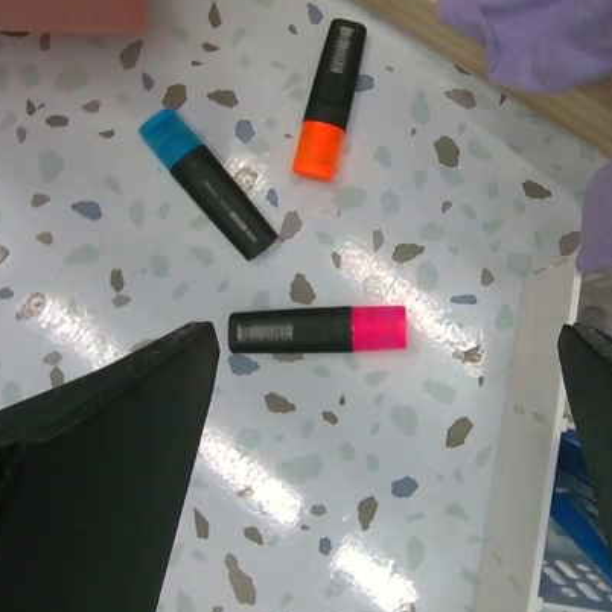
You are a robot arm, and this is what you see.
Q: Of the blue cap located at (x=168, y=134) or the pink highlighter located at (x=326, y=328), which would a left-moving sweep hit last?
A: the blue cap
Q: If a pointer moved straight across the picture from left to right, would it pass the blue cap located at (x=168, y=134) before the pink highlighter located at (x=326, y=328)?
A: yes
